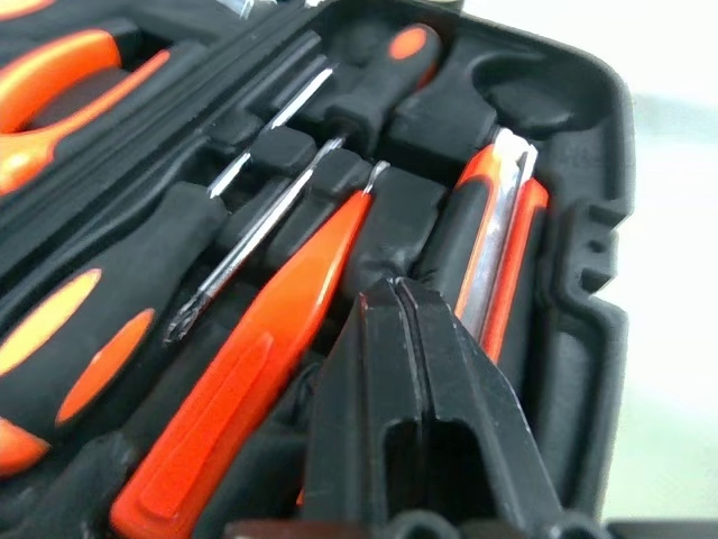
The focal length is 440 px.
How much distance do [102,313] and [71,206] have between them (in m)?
0.035

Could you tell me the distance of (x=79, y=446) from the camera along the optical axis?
0.310 feet

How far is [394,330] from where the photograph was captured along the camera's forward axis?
0.233ft

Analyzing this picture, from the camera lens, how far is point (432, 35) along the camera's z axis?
0.629 feet

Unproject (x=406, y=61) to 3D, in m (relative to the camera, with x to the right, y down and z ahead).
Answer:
(0.020, -0.083, 0.176)

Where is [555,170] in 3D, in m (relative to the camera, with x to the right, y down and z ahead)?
(0.067, -0.034, 0.148)

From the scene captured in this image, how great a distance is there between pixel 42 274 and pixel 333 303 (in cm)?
7.1

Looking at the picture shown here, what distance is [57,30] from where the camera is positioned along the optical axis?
0.167 meters

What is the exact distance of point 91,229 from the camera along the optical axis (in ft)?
0.380

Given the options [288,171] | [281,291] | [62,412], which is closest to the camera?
[62,412]

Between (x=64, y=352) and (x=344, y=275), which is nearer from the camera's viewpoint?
(x=64, y=352)

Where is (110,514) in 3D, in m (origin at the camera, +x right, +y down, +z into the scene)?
(-0.046, 0.046, 0.082)

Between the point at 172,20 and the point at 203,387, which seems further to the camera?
the point at 172,20

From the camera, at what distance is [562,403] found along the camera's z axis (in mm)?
96

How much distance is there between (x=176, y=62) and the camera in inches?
6.30

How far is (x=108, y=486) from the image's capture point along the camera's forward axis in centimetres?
8.5

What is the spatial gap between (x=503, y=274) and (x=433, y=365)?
0.215 ft

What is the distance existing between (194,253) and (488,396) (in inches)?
3.38

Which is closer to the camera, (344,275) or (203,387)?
(203,387)

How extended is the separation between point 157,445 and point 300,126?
0.115 m

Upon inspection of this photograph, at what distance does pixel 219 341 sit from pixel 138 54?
14.0cm

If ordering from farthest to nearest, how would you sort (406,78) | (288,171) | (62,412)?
(406,78)
(288,171)
(62,412)

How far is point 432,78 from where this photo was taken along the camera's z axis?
18.5cm
